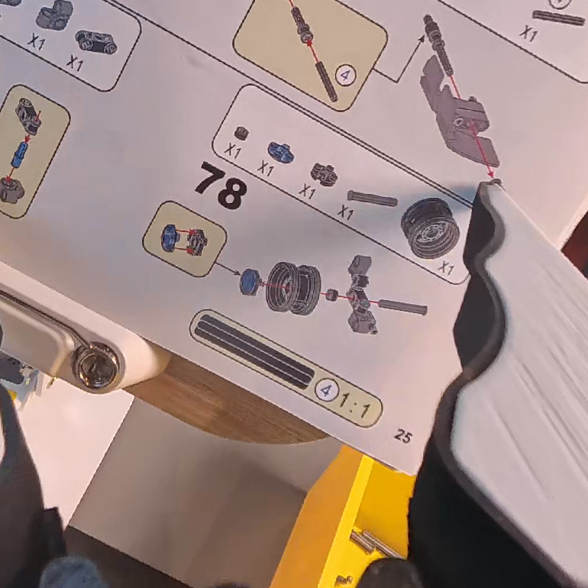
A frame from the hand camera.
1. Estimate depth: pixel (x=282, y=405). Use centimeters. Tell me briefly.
The estimated depth of pixel (x=282, y=405) from the camera is 15.8 centimeters.
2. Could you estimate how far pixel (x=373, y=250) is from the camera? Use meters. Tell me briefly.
From the lens, pixel (x=373, y=250) is about 0.150 meters away.
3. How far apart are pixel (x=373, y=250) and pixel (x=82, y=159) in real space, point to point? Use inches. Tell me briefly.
As the crow flies, pixel (x=373, y=250) to pixel (x=82, y=159) is 2.9 inches.
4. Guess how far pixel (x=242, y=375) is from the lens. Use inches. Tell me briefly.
The range from the camera to pixel (x=242, y=375) is 6.1 inches.
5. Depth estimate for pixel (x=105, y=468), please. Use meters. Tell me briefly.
Pixel (x=105, y=468) lies at roughly 0.304 meters from the camera.
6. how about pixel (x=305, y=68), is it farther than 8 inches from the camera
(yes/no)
no
